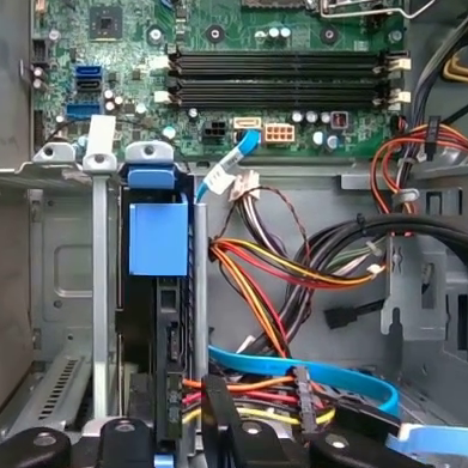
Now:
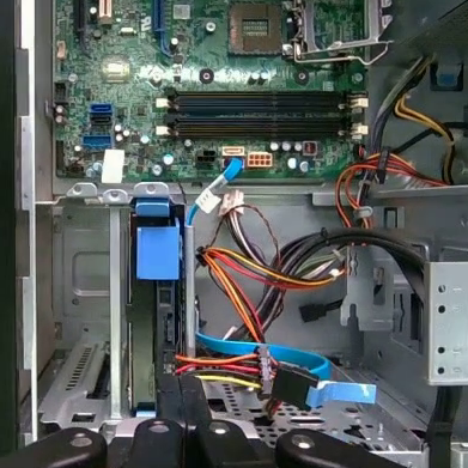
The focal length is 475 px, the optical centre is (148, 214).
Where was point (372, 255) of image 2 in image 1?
[420, 247]
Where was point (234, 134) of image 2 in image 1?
[247, 103]
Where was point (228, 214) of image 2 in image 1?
[240, 199]
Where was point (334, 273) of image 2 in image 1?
[374, 269]
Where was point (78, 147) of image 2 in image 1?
[60, 118]
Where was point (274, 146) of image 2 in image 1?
[297, 117]
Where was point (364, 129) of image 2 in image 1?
[406, 96]
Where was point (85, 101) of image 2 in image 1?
[69, 63]
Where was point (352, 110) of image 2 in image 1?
[389, 74]
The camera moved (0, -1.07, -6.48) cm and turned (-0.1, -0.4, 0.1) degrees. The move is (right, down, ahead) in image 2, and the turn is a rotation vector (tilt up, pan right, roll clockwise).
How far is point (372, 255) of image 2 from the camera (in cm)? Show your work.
Match in image 1: (420, 247)
Lens distortion: small
Without the rotation = (420, 247) rotated by (0.1, 0.4, -0.1) degrees = (424, 246)
Parallax in x = 424 - 372 = 52 px
Pixels from centre = 424 - 148 = 276 px
Depth = (focal length · move right - pixels from centre · move ahead) / parallax = (475 · 0 - 276 · (-6.48)) / 52 = (0 - (-1788.48)) / 52 = 1788.48 / 52 = 34.4 cm
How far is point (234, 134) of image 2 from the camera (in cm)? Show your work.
Match in image 1: (247, 103)
Lens distortion: small
Without the rotation = (247, 103) rotated by (0.1, 0.4, -0.1) degrees = (250, 102)
Parallax in y = 102 - 134 = -32 px
Pixels from centre = 102 - 214 = -112 px
Depth = (focal length · move down - pixels from centre · move ahead) / parallax = (475 · (-1.07) - (-112) · (-6.48)) / (-32) = (-508.25 - 725.76) / (-32) = -1234.01 / (-32) = 38.6 cm
